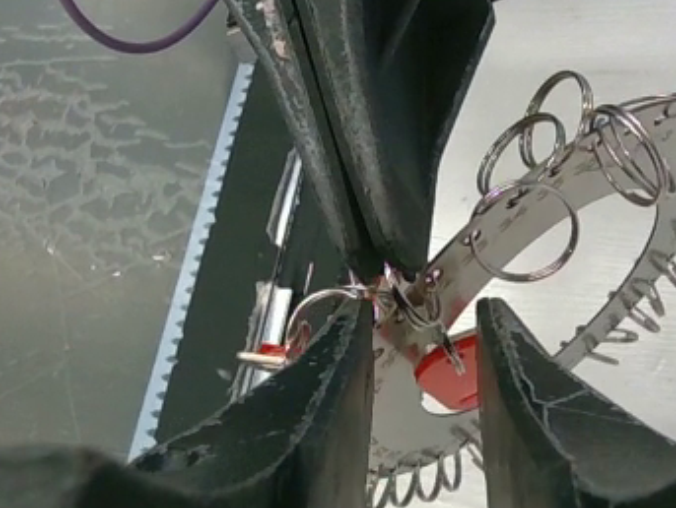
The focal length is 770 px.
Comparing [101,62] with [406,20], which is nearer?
[406,20]

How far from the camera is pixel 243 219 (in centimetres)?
49.7

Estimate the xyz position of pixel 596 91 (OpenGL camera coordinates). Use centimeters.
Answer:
(15.4, 9.7, -44.1)

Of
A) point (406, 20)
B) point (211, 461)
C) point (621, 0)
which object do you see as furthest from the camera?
point (621, 0)

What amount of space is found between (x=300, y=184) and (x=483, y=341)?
1.245 feet

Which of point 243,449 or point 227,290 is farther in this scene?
point 227,290

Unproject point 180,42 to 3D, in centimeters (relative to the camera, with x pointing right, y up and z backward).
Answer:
(-11.3, 15.4, -56.9)

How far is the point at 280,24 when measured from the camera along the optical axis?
137 millimetres

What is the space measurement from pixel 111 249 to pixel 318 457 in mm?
471

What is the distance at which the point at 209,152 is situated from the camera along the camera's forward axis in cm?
52.4

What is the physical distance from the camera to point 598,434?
0.262ft

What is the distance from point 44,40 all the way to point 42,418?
0.968ft

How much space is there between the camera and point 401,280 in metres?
0.15

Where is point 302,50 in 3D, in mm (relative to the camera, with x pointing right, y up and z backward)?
(-6, 36, -137)

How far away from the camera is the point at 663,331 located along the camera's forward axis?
15.10 inches

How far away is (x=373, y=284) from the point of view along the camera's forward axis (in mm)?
145

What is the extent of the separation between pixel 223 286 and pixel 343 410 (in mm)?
401

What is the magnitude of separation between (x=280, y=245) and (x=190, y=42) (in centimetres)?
18.5

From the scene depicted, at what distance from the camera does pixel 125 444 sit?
0.47m

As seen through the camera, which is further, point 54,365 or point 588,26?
point 54,365

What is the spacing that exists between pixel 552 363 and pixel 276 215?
389 millimetres

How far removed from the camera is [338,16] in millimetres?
133

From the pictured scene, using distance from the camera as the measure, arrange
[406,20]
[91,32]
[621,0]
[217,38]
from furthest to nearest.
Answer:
[217,38] > [91,32] > [621,0] > [406,20]
